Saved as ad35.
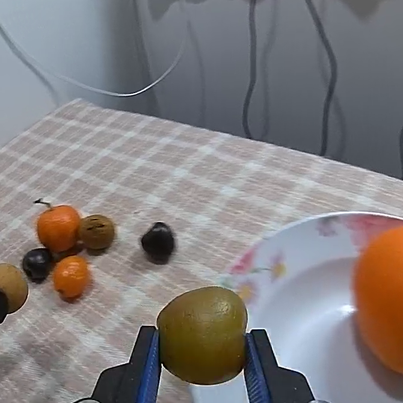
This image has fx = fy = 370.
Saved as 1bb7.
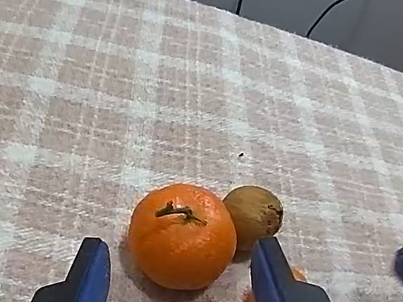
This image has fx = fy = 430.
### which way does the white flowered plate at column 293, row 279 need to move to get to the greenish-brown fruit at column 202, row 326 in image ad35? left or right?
left

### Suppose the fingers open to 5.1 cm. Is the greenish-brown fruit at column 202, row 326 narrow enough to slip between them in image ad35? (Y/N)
Y

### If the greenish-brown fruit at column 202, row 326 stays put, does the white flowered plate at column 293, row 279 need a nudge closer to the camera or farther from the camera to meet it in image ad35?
closer

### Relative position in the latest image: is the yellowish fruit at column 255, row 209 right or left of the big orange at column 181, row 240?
right

